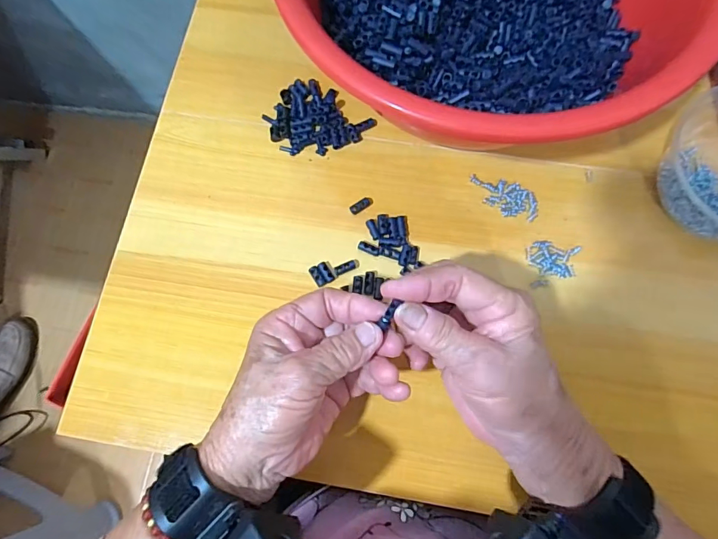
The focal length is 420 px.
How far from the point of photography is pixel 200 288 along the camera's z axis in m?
0.369

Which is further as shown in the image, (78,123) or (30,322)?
(78,123)

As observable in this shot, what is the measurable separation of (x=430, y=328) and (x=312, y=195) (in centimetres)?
18.7

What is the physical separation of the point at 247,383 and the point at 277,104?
278 millimetres

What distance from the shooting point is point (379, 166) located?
392 mm

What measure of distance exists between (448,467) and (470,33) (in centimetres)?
36.4

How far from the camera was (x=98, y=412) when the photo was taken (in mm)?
341

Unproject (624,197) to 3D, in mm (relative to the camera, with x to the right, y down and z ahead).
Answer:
(238, -65, 380)

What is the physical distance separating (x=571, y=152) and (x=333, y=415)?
31.3 centimetres

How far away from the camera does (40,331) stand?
0.903 m

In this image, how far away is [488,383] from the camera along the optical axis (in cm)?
24.0

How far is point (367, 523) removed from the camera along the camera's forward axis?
29.9 cm

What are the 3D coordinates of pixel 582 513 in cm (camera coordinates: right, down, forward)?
(12.8, 14.0, 24.3)

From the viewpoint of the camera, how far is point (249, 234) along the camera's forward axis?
379 millimetres

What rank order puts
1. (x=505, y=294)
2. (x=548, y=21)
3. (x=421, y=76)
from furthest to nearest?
(x=548, y=21) → (x=421, y=76) → (x=505, y=294)

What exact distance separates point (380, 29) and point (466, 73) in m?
0.079

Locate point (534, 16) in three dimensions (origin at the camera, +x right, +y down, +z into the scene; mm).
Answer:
(159, -230, 385)

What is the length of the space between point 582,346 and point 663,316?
71mm

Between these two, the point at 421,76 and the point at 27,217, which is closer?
the point at 421,76

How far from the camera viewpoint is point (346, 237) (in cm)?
37.3

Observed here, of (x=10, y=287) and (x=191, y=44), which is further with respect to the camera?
(x=10, y=287)

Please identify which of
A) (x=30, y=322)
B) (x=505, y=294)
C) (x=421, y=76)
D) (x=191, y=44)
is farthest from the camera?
(x=30, y=322)

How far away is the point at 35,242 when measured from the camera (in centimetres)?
94.5
